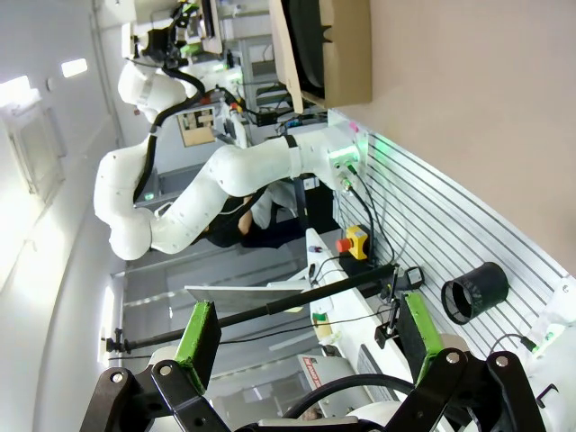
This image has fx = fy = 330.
- What distance separates the point at 463,246 from the camera?
- 0.577 m
- How much extra distance from the camera does the point at 65,301 have compared with the point at 429,255?
- 1.593 m
- How much distance separates the camera from the point at 260,123?
- 2.341 m
- Need to know the nearer one: the point at 84,226 or the point at 424,84.
- the point at 424,84
- I'd like the distance from the camera to the point at 350,313.
- 1.016 m
